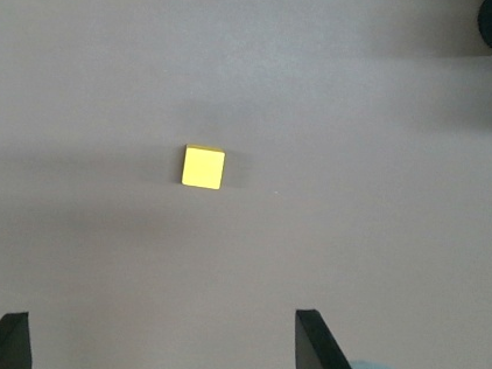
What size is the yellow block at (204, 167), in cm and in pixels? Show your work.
True size: about 5.5 cm
Edge pixels: (182, 164), (224, 170)
Size in the image = sqrt((224 - 182)^2 + (170 - 164)^2) = 42 px
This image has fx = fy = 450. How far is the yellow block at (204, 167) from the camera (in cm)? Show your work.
Depth = focal length * true size / size in the image = 450 * 5.5 / 42 = 58.9 cm
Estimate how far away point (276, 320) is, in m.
0.665
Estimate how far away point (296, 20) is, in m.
0.606
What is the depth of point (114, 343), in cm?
67.2
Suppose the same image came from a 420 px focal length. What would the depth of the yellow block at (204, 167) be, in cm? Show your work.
Depth = focal length * true size / size in the image = 420 * 5.5 / 42 = 55.0 cm
